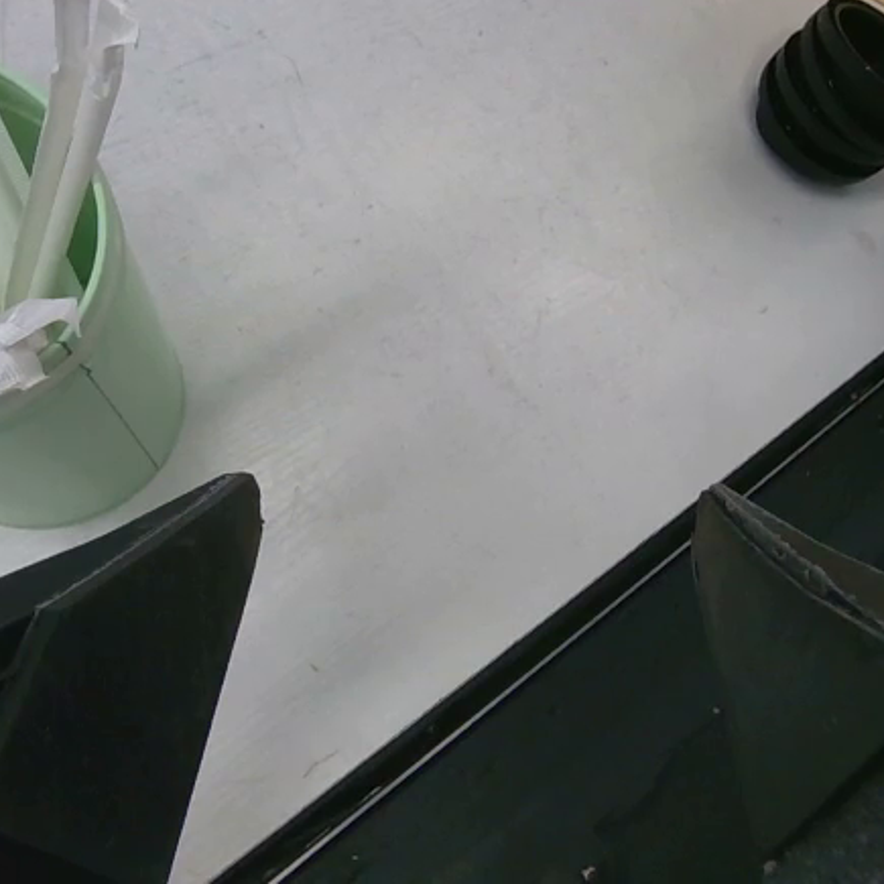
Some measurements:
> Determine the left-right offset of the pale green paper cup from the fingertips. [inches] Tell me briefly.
For the pale green paper cup: 5.1 in to the left.
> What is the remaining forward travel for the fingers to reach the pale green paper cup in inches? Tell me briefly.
The pale green paper cup is 2.1 in ahead.
